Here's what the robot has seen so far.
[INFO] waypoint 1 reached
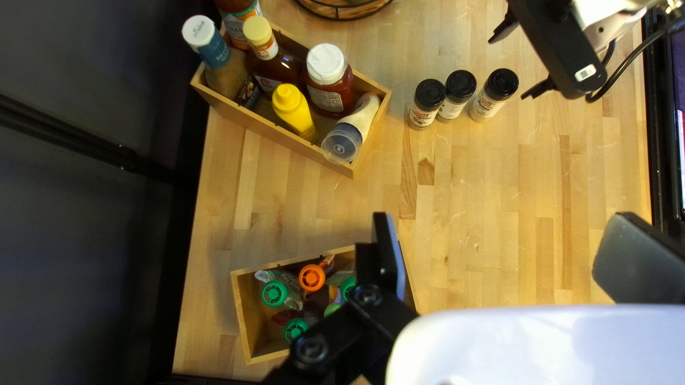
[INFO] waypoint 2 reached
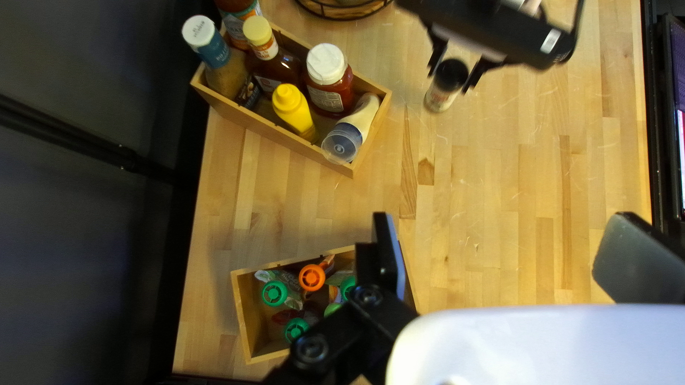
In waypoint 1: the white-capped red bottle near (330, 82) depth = 52 centimetres
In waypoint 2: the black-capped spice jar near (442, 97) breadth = 4 centimetres
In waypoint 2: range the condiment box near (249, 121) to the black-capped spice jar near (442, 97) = 30 centimetres
